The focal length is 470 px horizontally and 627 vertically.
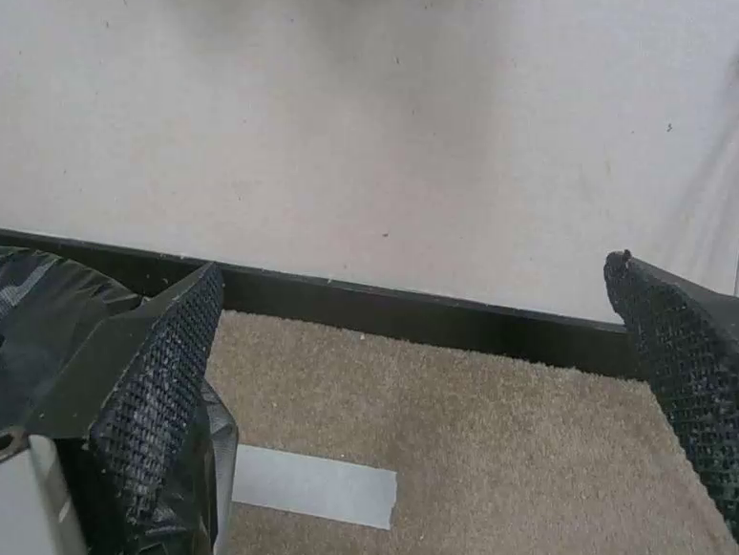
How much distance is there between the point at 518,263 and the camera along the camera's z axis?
0.55 meters

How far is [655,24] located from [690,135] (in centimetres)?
9.9

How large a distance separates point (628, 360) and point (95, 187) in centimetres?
69.4

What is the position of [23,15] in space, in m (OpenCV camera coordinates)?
(-0.373, -0.212, 0.495)

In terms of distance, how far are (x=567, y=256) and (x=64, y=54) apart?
59.5 cm

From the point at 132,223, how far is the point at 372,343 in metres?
0.34

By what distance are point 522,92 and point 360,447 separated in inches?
13.07

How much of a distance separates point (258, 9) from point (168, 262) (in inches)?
11.51

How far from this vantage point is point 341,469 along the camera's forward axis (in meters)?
0.50

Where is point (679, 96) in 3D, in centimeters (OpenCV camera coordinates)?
(30.2, -13.2, 44.2)

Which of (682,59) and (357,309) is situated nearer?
(682,59)

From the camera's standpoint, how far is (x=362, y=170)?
0.53 meters

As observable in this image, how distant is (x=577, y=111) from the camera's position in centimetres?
46.2

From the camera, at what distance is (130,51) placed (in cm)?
49.7

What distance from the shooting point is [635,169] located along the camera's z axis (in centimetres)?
48.0

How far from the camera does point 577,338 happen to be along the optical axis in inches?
22.80

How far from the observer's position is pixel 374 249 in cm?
57.5

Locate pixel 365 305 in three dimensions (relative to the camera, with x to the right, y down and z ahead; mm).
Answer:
(-6, 27, 608)

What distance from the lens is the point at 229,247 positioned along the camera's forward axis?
1.979 feet
